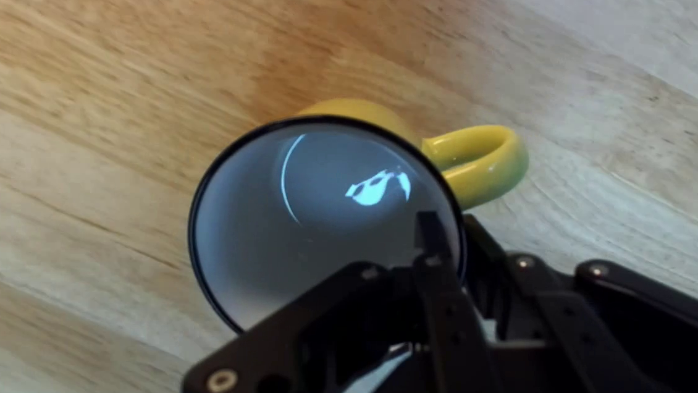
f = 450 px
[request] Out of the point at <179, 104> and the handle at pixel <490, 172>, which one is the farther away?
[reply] Looks like the point at <179, 104>.
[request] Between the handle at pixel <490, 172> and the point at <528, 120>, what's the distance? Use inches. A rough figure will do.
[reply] Somewhere around 3 in.
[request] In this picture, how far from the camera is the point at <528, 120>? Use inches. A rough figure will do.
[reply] Roughly 9 in.
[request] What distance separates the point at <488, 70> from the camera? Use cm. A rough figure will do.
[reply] It's 23 cm away.
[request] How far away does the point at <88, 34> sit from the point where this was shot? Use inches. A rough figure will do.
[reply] It's 9 in away.
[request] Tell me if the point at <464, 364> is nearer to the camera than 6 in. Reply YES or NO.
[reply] YES
